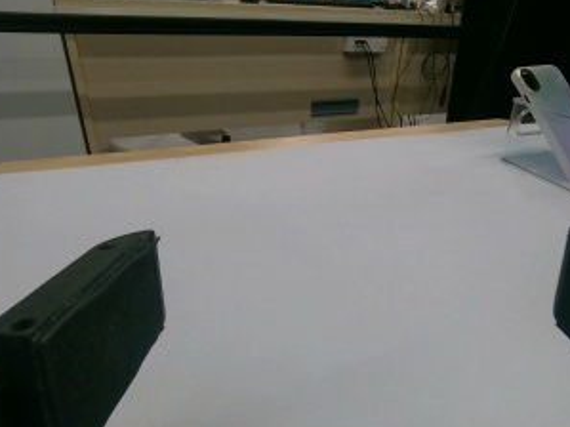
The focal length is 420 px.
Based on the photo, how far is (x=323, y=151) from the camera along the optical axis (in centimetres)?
49.1

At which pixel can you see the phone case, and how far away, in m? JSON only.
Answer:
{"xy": [563, 124], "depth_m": 0.405}

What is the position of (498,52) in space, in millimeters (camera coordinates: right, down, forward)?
(719, -543, 1343)

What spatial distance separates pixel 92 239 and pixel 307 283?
0.163m

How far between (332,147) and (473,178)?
16.8 centimetres

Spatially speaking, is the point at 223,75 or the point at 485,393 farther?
the point at 223,75

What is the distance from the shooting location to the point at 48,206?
0.354m

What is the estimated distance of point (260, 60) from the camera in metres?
1.444

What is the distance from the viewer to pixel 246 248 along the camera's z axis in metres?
0.304

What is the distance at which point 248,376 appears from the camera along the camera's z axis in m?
0.202

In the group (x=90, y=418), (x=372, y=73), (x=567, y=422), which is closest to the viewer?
(x=90, y=418)

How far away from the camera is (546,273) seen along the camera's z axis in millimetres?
279

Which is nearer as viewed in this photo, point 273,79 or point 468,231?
point 468,231

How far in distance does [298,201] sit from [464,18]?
4.719 ft

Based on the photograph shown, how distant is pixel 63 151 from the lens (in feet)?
4.432

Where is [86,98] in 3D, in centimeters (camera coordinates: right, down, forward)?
(-61.0, -35.6, 132.6)

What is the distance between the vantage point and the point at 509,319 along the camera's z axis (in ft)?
0.777

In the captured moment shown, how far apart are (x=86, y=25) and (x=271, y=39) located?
623mm
